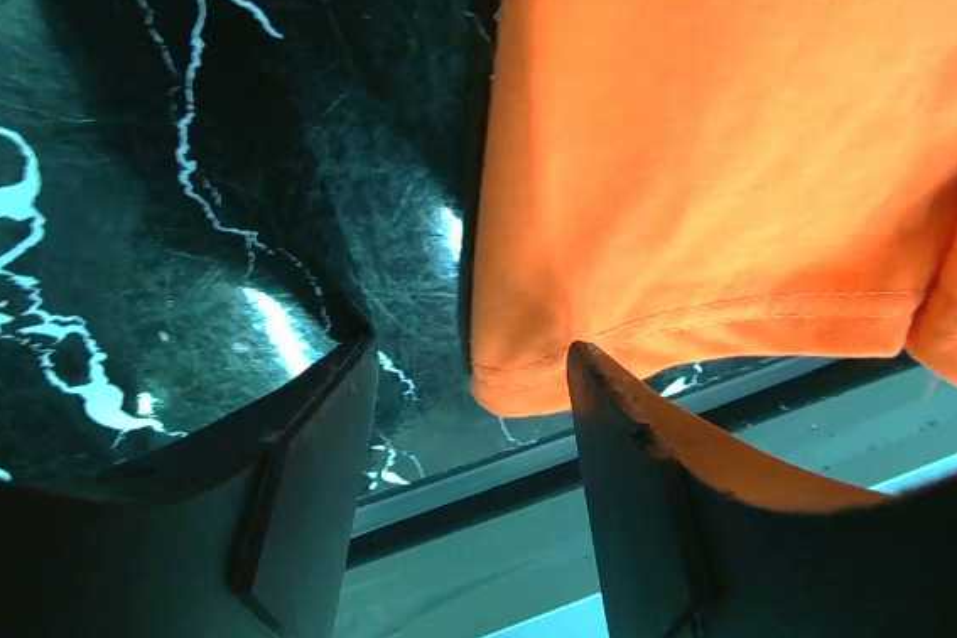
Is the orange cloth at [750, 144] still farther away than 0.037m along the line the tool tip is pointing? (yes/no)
no

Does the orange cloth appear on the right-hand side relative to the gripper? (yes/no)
yes

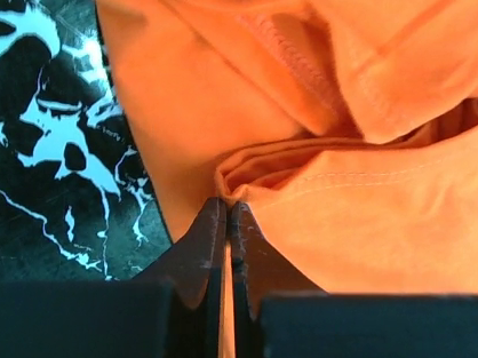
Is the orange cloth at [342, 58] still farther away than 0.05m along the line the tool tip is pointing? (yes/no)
no

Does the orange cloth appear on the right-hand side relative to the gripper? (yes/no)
yes

